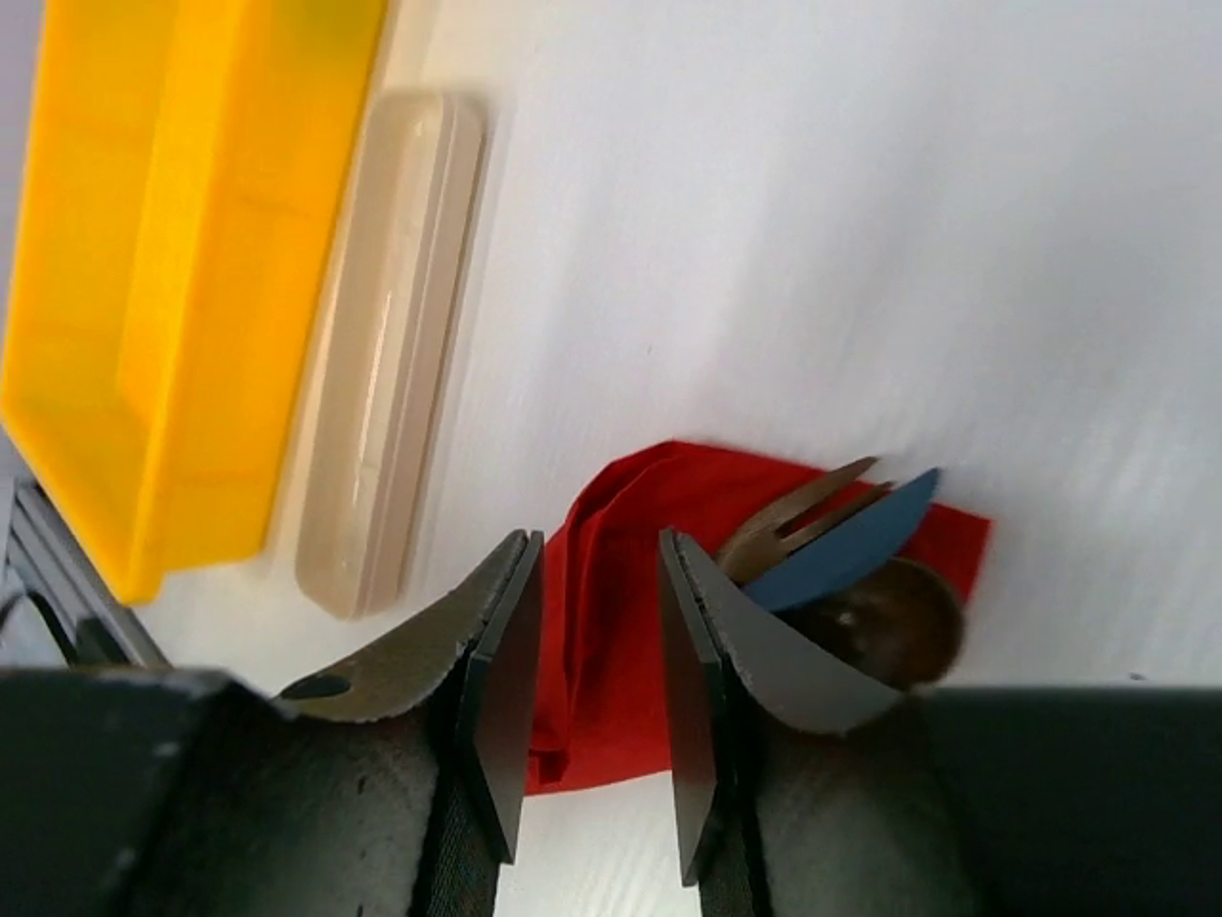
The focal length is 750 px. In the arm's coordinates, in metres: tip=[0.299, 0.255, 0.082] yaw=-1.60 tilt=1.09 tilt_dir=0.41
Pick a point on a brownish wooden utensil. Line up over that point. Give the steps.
Brownish wooden utensil: at (774, 533)
Where the gripper would land: (738, 538)
Error right in the picture ~ 0.009 m
Error up in the picture ~ 0.001 m
Picture right, in the arm's axes = (cos(yaw), sin(yaw)) = (cos(-1.60), sin(-1.60)) = (-0.029, -1.000)
Picture up, in the arm's axes = (-sin(yaw), cos(yaw)) = (1.000, -0.029)
Move = error right * picture right + error up * picture up = 0.009 * (-0.029, -1.000) + 0.001 * (1.000, -0.029) = (0.001, -0.009) m
New position = tip + move = (0.299, 0.255) + (0.001, -0.009) = (0.300, 0.246) m
Length of the move = sqrt(0.001**2 + (-0.009)**2) = 0.009 m
Lined up already (within 0.02 m)? 0.009 < 0.02, so yes
